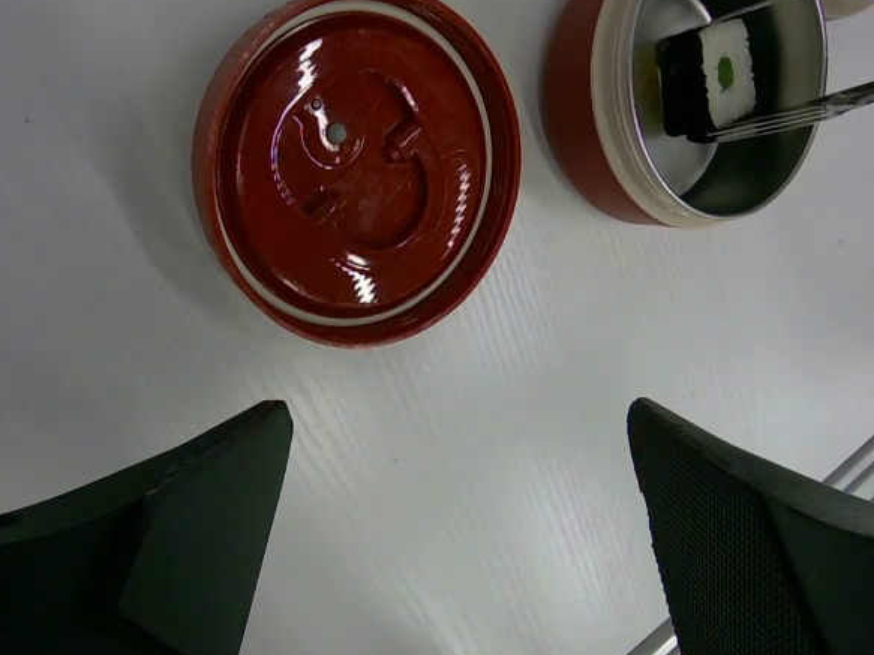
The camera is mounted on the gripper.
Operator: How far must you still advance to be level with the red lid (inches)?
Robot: about 3 inches
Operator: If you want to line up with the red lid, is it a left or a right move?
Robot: left
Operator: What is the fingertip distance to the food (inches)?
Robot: about 8 inches
